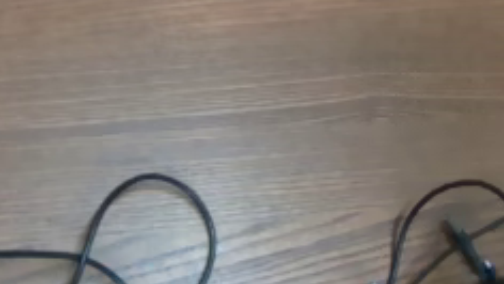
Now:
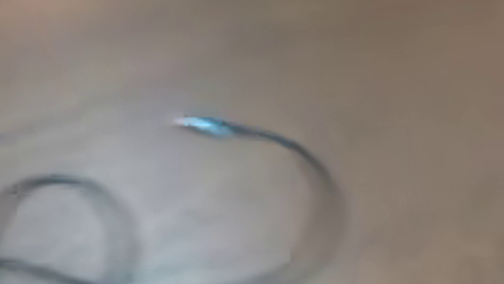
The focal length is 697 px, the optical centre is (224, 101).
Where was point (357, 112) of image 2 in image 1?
[466, 196]
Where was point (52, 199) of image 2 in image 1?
[154, 197]
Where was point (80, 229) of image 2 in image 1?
[176, 231]
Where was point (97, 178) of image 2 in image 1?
[204, 188]
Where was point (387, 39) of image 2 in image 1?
out of view
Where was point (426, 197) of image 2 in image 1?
out of view
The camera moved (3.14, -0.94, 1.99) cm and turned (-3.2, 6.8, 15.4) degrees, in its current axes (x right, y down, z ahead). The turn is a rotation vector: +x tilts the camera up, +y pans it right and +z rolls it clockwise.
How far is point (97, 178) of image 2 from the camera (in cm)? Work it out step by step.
Match in image 1: (204, 188)
Lens distortion: small
With the camera's turn undone = (204, 188) rotated by (3.2, -6.8, -15.4) degrees = (141, 163)
Parallax in x = 141 - 97 = 44 px
Pixels from centre = 141 - 224 = -83 px
Depth = (focal length × move right - pixels from centre × move ahead) / parallax = (697 × 3.14 - (-83) × 1.99) / 44 = (2188.58 - (-165.17)) / 44 = 2353.75 / 44 = 53.5 cm
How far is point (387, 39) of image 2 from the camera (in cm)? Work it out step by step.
Match in image 1: out of view, so can't triangulate
Depth by eye ≈ 63.4 cm
